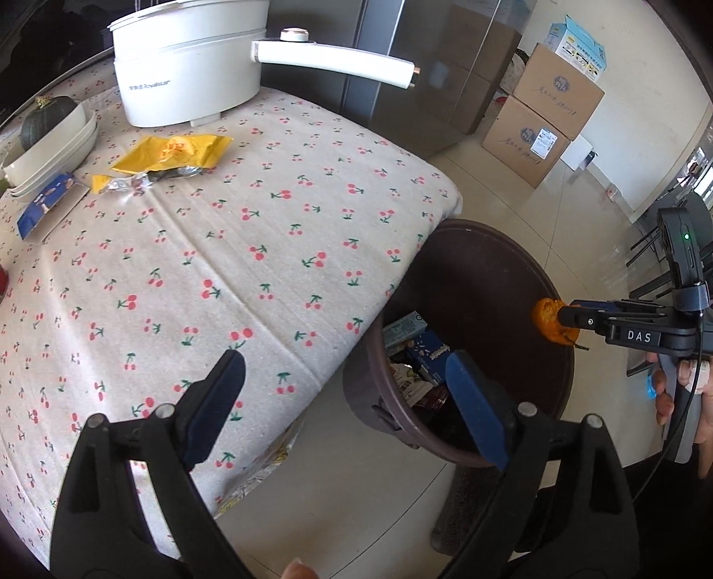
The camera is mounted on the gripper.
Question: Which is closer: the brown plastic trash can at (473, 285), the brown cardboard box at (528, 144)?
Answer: brown plastic trash can

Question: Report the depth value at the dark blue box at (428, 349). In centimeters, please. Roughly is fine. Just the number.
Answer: 45

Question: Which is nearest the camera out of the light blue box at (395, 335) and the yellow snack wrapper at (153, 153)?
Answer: yellow snack wrapper

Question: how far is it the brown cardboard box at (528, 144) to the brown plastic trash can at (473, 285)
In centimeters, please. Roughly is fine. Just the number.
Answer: 99

